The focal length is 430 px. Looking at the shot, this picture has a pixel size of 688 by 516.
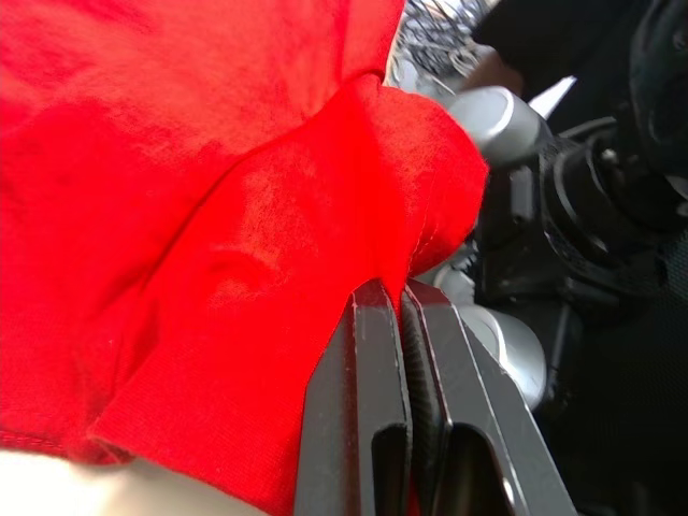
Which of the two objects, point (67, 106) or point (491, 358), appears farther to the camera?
point (67, 106)

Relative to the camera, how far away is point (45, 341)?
0.112 metres

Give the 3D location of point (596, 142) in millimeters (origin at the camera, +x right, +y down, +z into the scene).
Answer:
(133, -60, 224)

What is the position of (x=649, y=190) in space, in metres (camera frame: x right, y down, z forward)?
(0.142, -0.030, 0.197)

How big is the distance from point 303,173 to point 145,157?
0.148 feet

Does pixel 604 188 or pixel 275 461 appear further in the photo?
pixel 604 188

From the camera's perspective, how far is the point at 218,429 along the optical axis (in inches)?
3.14

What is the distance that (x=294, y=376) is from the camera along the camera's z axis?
8.3cm

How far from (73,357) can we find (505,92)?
1.181 feet

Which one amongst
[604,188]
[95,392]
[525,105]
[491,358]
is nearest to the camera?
[491,358]

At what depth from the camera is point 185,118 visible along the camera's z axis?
0.410 feet

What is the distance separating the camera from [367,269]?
9.8 cm

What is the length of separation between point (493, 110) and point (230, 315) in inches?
12.71

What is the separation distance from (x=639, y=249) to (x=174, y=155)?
8.81 inches

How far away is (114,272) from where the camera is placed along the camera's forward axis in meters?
0.118

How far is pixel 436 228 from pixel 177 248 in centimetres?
6.9

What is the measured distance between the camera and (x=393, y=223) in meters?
0.094

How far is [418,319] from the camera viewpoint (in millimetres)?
75

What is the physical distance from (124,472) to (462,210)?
0.325 ft

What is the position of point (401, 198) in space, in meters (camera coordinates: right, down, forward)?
(0.013, -0.013, 0.095)

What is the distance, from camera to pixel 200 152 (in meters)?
0.124

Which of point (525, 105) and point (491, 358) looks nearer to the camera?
point (491, 358)

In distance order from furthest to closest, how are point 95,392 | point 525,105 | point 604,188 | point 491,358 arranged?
point 525,105 > point 604,188 > point 95,392 > point 491,358
